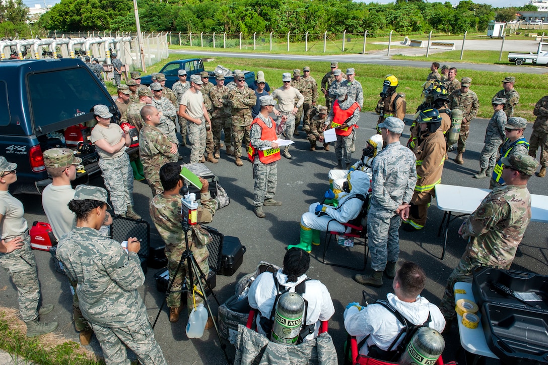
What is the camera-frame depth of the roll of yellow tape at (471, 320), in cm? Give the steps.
Edges: (461, 320), (480, 320)
Physical size across the line of sight ~ 16.6 cm
Size in pixels = 480 - 461 = 19 px
Focal length ~ 340 px
Depth = focal length * physical size / size in pixels = 340 * 16.6 / 19 = 297.1 cm
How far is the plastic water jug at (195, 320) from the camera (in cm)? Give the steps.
Edges: (202, 303), (192, 338)
Physical size across the line of sight ~ 37.1 cm
Size in pixels = sqrt((202 - 192)**2 + (338 - 303)**2) = 36 px
Depth = focal length * physical size / size in pixels = 340 * 37.1 / 36 = 350.4 cm
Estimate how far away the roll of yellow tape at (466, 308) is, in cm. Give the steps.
Edges: (455, 307), (478, 308)
Physical size across the line of sight ~ 21.8 cm
Size in pixels = sqrt((478 - 455)**2 + (308 - 307)**2) = 23 px
Depth = focal length * physical size / size in pixels = 340 * 21.8 / 23 = 322.3 cm
